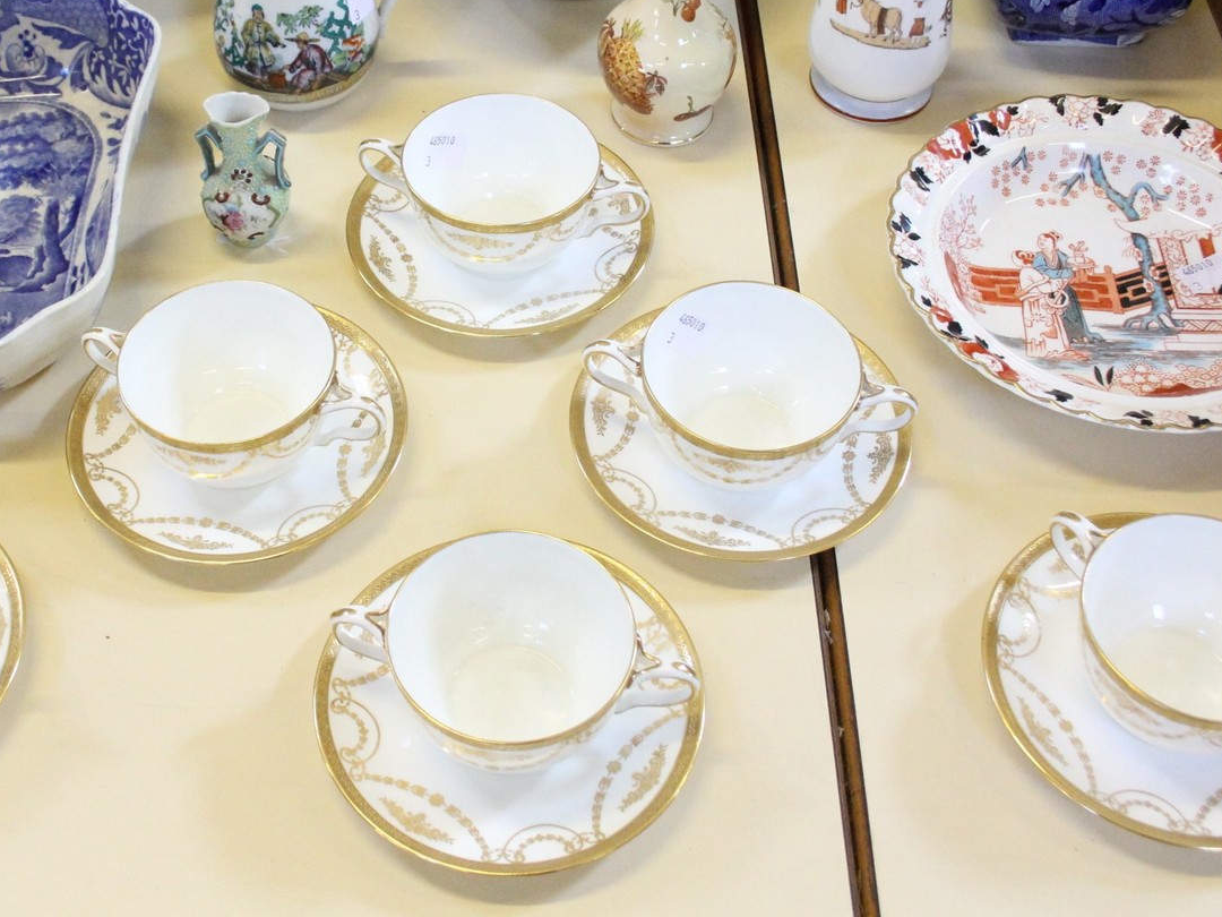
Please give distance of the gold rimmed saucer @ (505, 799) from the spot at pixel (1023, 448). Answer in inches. It's about 11.9 in.
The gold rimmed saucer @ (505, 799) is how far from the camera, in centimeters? Maybe 82.0 cm.
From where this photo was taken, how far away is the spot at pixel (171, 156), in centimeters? It's roughly 106.7 cm from the lens.
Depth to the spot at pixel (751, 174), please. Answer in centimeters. I'd say 105.5 cm.
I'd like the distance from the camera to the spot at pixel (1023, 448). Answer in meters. It's about 0.943 m away.
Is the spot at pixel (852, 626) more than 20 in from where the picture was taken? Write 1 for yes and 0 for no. 1
